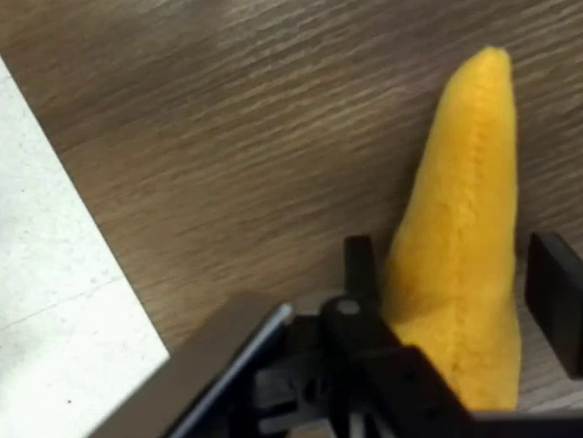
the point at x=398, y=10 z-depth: 16 cm
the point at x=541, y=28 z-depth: 16 cm
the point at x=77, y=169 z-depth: 19 cm
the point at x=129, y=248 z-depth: 19 cm
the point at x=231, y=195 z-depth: 18 cm
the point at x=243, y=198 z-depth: 18 cm
